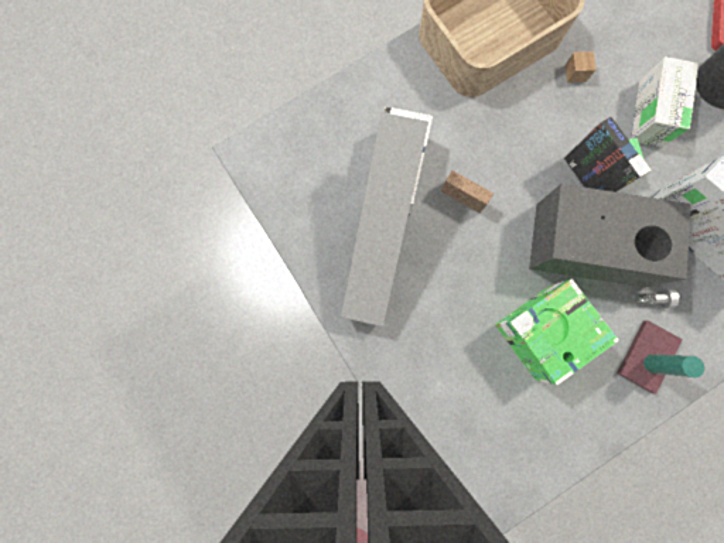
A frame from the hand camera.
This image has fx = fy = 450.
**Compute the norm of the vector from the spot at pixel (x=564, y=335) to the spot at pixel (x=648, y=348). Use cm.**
Approx. 13 cm.

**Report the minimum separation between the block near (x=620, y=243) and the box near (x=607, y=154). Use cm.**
Approx. 1 cm.

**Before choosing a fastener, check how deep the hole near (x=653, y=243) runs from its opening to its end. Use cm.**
Approx. 5 cm.

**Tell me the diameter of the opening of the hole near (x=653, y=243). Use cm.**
Approx. 4 cm.

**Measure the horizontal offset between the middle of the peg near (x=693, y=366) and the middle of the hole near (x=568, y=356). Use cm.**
Approx. 12 cm.

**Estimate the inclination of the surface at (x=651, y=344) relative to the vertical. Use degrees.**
Approx. 90°.

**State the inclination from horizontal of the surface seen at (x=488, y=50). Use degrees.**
Approx. 0°.

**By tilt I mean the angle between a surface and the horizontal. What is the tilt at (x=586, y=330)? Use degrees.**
Approx. 0°.

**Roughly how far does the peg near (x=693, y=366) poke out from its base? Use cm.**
Approx. 7 cm.

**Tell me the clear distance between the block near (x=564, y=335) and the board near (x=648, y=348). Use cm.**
Approx. 4 cm.

